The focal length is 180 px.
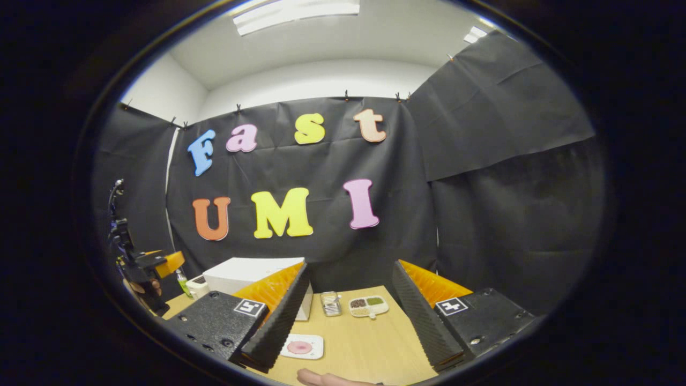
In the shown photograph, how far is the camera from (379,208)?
95.3 centimetres

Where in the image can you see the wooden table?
(370, 338)

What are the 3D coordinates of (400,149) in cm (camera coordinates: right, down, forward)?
(34.6, -33.3, 99.0)

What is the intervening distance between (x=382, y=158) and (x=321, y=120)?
18.93 inches

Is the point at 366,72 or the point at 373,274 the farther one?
the point at 366,72

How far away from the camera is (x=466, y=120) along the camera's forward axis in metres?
0.599

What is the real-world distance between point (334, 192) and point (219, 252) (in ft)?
2.826

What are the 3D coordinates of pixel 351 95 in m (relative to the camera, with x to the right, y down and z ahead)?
(0.058, -0.923, 1.164)

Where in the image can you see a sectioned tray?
(368, 306)

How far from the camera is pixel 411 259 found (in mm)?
905

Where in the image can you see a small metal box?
(330, 303)

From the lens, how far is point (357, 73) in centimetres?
122.0

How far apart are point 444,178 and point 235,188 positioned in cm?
121.9

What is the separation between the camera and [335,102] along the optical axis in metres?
1.017

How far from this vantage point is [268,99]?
3.559 feet

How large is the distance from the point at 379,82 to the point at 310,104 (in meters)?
0.765

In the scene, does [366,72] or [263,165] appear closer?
[263,165]

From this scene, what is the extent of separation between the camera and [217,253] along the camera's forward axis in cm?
82.2

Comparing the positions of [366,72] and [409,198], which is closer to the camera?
[409,198]

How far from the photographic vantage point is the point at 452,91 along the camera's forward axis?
24.39 inches
